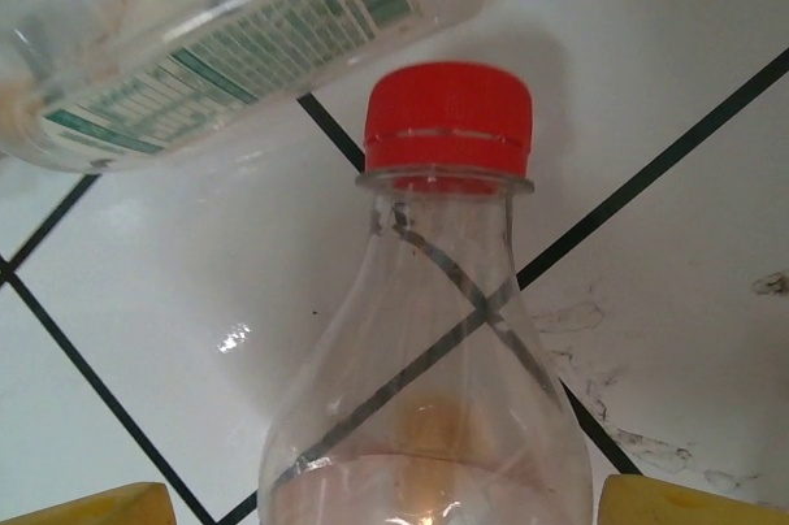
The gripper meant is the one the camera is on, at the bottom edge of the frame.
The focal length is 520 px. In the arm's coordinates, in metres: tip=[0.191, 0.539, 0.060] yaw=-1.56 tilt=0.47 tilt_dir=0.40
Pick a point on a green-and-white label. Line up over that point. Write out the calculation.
Green-and-white label: at (217, 65)
Where the gripper would land: (384, 506)
Offset right in the image ~ -0.029 m
Offset up in the image ~ 0.081 m
Image right, in the arm's axes = (cos(yaw), sin(yaw)) = (cos(-1.56), sin(-1.56)) = (0.011, -1.000)
Image up, in the arm's axes = (-sin(yaw), cos(yaw)) = (1.000, 0.011)
Move = offset right * image right + offset up * image up = -0.029 * (0.011, -1.000) + 0.081 * (1.000, 0.011) = (0.081, 0.030) m
Target = tip + move = (0.191, 0.539) + (0.081, 0.030) = (0.272, 0.569) m
Length of the move = sqrt(0.081**2 + 0.030**2) = 0.086 m
Already lined up (within 0.02 m)? 0.086 >= 0.02, so no
